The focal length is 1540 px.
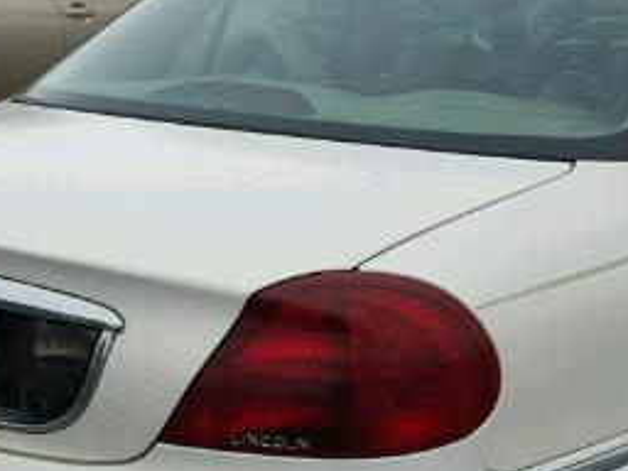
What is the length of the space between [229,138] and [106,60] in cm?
75

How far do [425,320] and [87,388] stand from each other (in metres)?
0.54

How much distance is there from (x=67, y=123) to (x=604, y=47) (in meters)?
1.13

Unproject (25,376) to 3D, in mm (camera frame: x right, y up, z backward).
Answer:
(-462, -227, -2483)

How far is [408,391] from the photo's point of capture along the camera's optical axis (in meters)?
2.33

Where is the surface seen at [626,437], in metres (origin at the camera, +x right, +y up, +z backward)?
(0.55, -0.36, -2.70)

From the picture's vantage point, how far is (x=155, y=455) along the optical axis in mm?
2381

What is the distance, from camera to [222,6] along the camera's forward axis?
376 centimetres

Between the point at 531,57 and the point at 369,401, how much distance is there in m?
1.15

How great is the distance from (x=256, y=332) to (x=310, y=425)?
0.54ft

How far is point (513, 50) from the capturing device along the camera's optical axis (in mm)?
3249

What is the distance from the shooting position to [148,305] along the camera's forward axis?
2.38 meters

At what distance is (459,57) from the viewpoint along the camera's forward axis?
10.7 feet

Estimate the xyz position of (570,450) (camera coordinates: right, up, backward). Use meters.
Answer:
(0.43, -0.36, -2.58)

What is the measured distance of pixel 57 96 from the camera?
3558 millimetres

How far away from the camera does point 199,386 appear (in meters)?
2.34

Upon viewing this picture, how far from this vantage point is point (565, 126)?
9.90ft

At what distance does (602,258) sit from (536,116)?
1.59 feet
